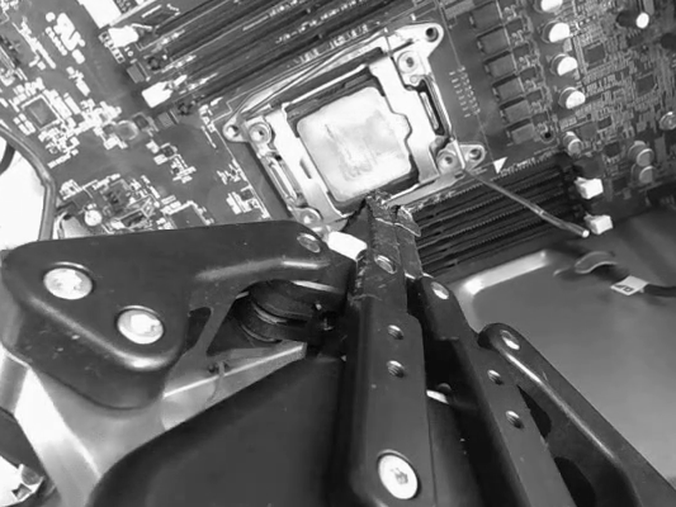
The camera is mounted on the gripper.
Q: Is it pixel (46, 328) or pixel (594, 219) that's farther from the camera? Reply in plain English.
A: Pixel (594, 219) is the more distant one.
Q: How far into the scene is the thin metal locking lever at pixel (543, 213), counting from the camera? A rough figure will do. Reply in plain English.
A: Somewhere near 0.24m.
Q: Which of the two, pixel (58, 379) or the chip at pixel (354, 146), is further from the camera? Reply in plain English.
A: the chip at pixel (354, 146)
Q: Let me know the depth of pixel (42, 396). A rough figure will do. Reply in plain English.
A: It's roughly 0.07m from the lens.
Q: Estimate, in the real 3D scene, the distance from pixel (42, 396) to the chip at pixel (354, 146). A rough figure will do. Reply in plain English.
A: ~0.17m
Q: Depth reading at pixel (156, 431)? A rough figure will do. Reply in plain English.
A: About 0.07m from the camera.
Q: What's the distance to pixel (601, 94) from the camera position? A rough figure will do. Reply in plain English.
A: Maybe 0.21m.
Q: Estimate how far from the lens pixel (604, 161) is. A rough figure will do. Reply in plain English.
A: It's roughly 0.23m from the lens.
